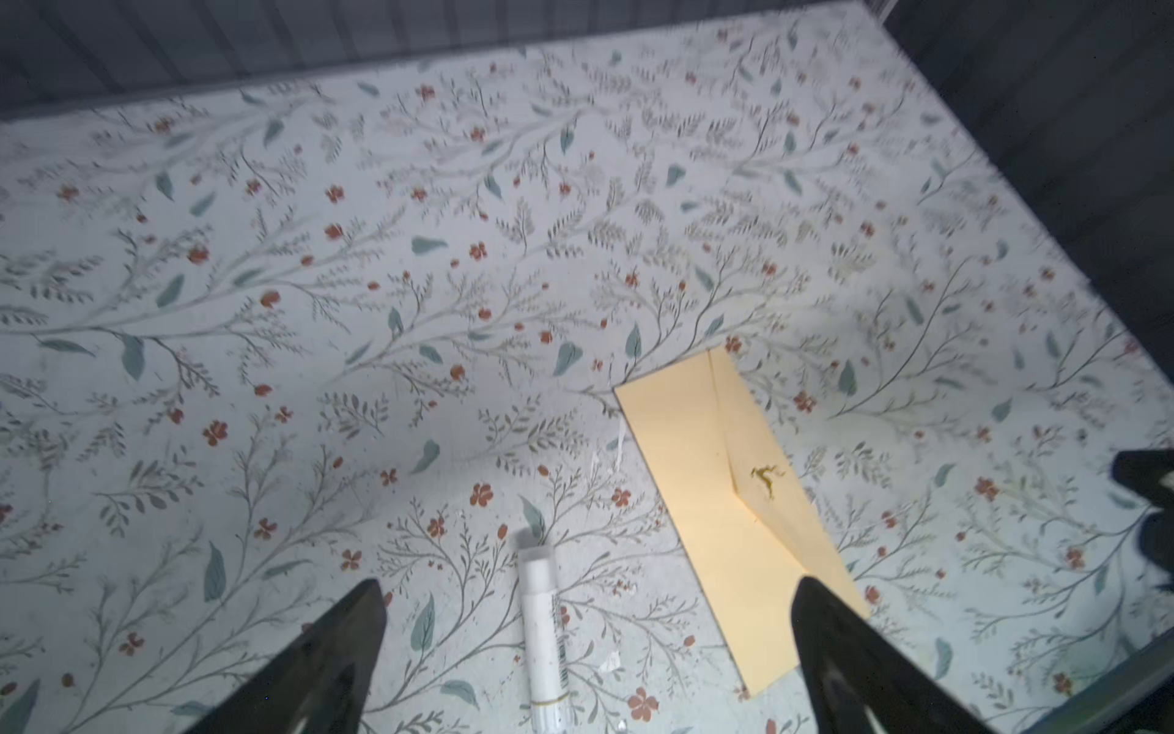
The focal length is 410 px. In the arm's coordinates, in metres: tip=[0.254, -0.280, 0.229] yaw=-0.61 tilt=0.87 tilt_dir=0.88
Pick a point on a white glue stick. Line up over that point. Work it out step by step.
White glue stick: pixel (535, 559)
Where the gripper would land: (554, 573)
Gap right in the picture ≈ -0.013 m
Gap up in the picture ≈ 0.008 m
Picture right, in the arm's axes = (cos(yaw), sin(yaw)) = (cos(-0.61), sin(-0.61)) = (0.820, -0.573)
Picture up, in the arm's axes = (-sin(yaw), cos(yaw)) = (0.573, 0.820)
Move = gap right × picture right + gap up × picture up = -0.013 × (0.820, -0.573) + 0.008 × (0.573, 0.820) = (-0.006, 0.014) m
Target = tip + move = (0.254, -0.280) + (-0.006, 0.014) = (0.248, -0.266) m
Length of the move = √((-0.006)² + 0.014²) = 0.015 m
Lined up before the move (within 0.02 m)? 0.015 < 0.02, so yes
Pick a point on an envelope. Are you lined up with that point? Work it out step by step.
Envelope: pixel (756, 541)
Where the gripper would land: (554, 573)
Gap right in the picture ≈ 0.149 m
Gap up in the picture ≈ 0.019 m
Picture right, in the arm's axes = (cos(yaw), sin(yaw)) = (cos(-0.61), sin(-0.61)) = (0.820, -0.573)
Picture up, in the arm's axes = (-sin(yaw), cos(yaw)) = (0.573, 0.820)
Move = gap right × picture right + gap up × picture up = 0.149 × (0.820, -0.573) + 0.019 × (0.573, 0.820) = (0.133, -0.070) m
Target = tip + move = (0.254, -0.280) + (0.133, -0.070) = (0.387, -0.350) m
Length of the move = √(0.133² + (-0.070)²) = 0.150 m
Lined up (within 0.02 m)? 0.150 ≥ 0.02, so no
